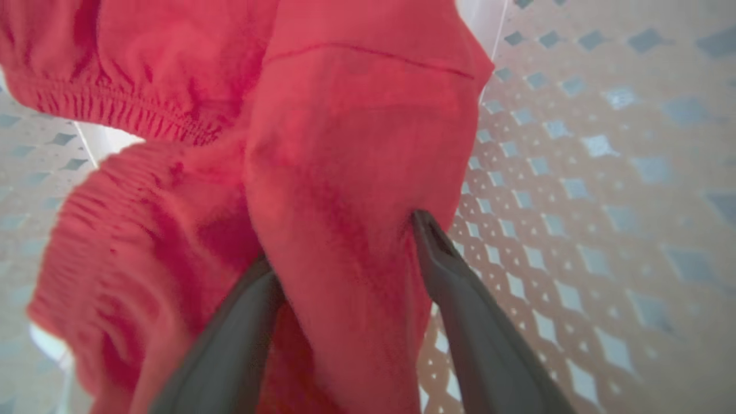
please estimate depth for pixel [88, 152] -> Depth: 139 millimetres.
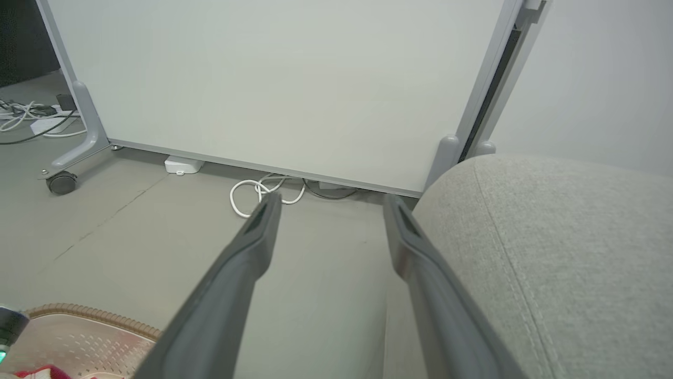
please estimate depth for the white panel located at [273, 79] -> Depth: 565 millimetres.
